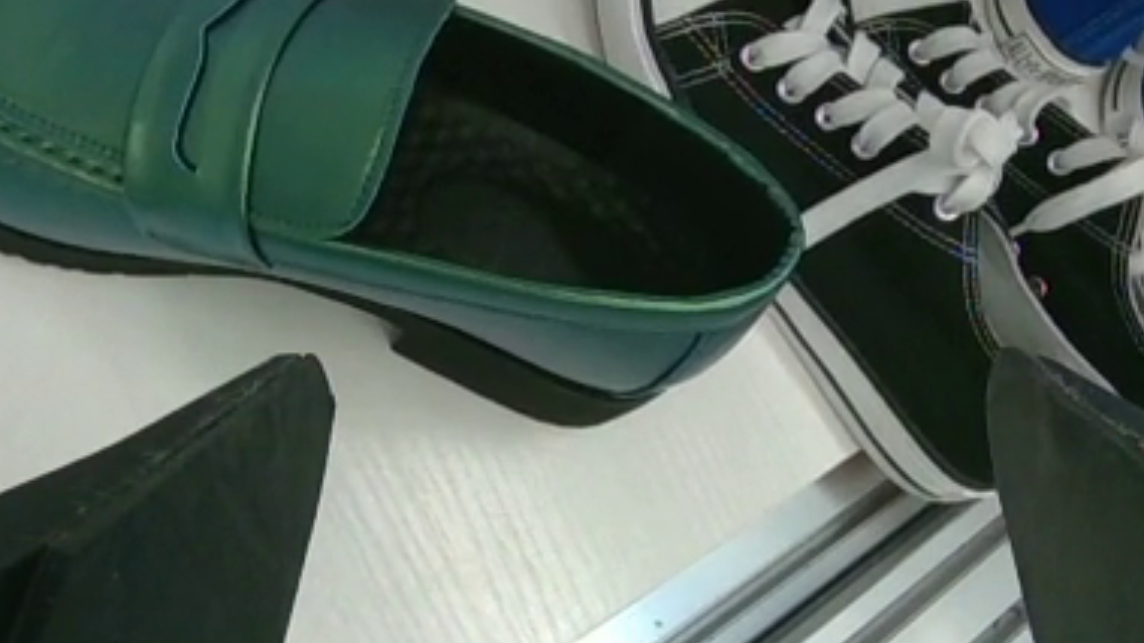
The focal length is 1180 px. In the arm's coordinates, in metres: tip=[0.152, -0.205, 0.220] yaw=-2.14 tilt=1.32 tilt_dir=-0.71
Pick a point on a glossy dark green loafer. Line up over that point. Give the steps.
Glossy dark green loafer: pixel (70, 79)
Spot straight below the gripper: (270, 572)
Offset right in the image ≈ -0.074 m
Offset up in the image ≈ 0.099 m
Image right, in the arm's axes = (cos(yaw), sin(yaw)) = (cos(-2.14), sin(-2.14)) = (-0.539, -0.842)
Image up, in the arm's axes = (-sin(yaw), cos(yaw)) = (0.842, -0.539)
Move = offset right * image right + offset up * image up = -0.074 * (-0.539, -0.842) + 0.099 * (0.842, -0.539) = (0.123, 0.009) m
New position = tip + move = (0.152, -0.205) + (0.123, 0.009) = (0.275, -0.196) m
Distance to move = sqrt(0.123^2 + 0.009^2) = 0.123 m
Lined up to begin with (within 0.02 m)? 0.123 >= 0.02, so no
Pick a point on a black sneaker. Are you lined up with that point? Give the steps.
Black sneaker: pixel (1085, 200)
Spot straight below the gripper: (270, 572)
Offset right in the image ≈ 0.246 m
Offset up in the image ≈ 0.136 m
Image right, in the arm's axes = (cos(yaw), sin(yaw)) = (cos(-2.14), sin(-2.14)) = (-0.539, -0.842)
Image up, in the arm's axes = (-sin(yaw), cos(yaw)) = (0.842, -0.539)
Move = offset right * image right + offset up * image up = 0.246 * (-0.539, -0.842) + 0.136 * (0.842, -0.539) = (-0.018, -0.280) m
New position = tip + move = (0.152, -0.205) + (-0.018, -0.280) = (0.134, -0.485) m
Distance to move = sqrt((-0.018)^2 + (-0.280)^2) = 0.281 m
Lined up (within 0.02 m)? 0.281 >= 0.02, so no
